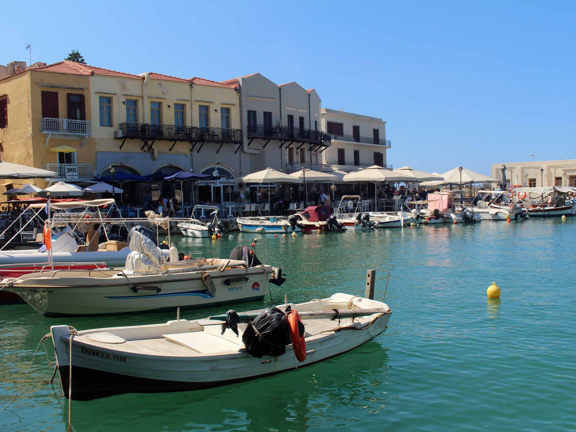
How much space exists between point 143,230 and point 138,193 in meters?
22.8

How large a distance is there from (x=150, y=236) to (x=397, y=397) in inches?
458

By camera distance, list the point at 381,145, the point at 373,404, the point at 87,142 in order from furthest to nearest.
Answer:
1. the point at 381,145
2. the point at 87,142
3. the point at 373,404

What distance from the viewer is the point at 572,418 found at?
310 inches

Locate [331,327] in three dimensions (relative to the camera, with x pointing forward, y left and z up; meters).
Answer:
(10.82, -0.84, -2.14)

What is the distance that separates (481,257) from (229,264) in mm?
12533

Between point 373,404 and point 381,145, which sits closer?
point 373,404

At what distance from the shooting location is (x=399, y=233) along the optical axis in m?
35.7

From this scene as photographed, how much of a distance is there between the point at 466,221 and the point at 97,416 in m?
38.5

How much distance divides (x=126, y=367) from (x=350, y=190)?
154 feet

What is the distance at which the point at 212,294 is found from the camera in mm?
14058

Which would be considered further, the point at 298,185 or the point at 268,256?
the point at 298,185

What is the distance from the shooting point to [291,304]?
435 inches

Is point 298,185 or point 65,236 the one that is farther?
point 298,185

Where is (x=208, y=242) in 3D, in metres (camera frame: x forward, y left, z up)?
(32.24, 4.55, -1.50)

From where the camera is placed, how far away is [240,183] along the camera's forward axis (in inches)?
1728

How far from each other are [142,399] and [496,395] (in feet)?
17.6

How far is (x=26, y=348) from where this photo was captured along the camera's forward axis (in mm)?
11233

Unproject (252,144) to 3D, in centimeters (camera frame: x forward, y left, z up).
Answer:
(4595, 289, 584)

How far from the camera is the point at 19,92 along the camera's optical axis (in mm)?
35815

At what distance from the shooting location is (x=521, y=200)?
169ft

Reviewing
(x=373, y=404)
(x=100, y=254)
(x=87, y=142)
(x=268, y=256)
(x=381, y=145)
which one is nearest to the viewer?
(x=373, y=404)

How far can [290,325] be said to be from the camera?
29.5 feet
